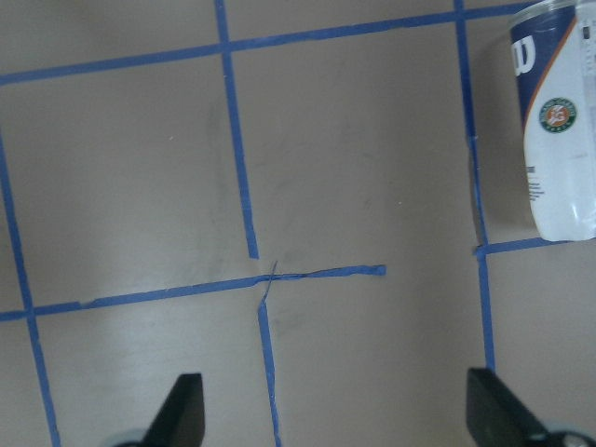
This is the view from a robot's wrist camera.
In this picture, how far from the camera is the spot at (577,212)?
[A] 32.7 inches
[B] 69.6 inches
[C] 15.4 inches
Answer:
[C]
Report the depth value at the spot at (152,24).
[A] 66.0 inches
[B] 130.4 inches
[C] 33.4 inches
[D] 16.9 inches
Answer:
[D]
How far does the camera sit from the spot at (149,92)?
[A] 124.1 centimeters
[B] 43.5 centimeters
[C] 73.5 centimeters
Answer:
[B]
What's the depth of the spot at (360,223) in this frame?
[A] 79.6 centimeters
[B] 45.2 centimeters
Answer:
[B]
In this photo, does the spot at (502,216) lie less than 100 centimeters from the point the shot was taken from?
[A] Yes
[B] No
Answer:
[A]
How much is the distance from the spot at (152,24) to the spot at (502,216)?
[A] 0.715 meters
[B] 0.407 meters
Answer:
[B]
